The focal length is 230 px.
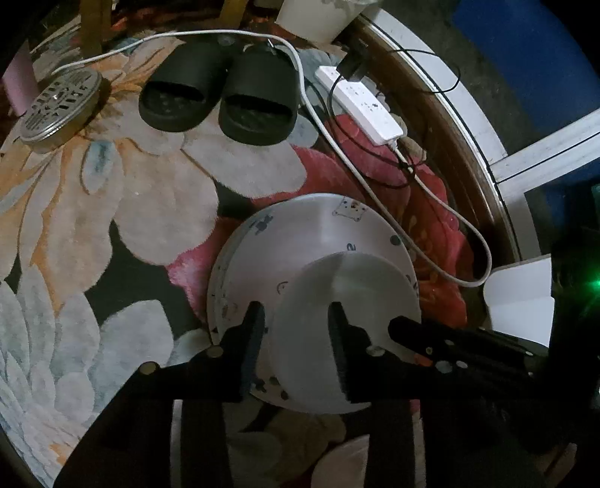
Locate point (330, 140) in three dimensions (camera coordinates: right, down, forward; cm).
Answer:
(4.2, -14.8, 28.3)

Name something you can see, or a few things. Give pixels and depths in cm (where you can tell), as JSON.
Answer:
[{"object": "larger white bowl", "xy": [284, 240], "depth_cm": 19.3}, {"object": "round metal strainer", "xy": [60, 105]}, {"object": "small plain white plate", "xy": [306, 319], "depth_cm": 13.9}, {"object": "white power strip", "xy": [359, 101], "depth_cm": 32.2}, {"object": "white cable", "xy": [369, 191]}]

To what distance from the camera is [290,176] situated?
258 mm

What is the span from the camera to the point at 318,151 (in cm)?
28.6

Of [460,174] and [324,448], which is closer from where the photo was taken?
[324,448]

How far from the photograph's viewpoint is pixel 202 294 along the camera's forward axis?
0.626 ft

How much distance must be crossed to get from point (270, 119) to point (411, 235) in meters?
0.261

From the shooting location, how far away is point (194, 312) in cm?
18.4

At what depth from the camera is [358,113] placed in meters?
0.319

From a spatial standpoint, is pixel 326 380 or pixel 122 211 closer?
pixel 326 380

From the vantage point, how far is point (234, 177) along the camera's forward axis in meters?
0.229

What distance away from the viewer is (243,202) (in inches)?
8.94

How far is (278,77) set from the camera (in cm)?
23.2

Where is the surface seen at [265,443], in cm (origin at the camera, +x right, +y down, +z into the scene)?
(-3.4, 19.6, 17.2)

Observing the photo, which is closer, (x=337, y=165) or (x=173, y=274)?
(x=173, y=274)

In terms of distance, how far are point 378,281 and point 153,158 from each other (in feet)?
0.801

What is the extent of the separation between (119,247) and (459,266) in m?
0.529

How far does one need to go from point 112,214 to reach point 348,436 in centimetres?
34.4
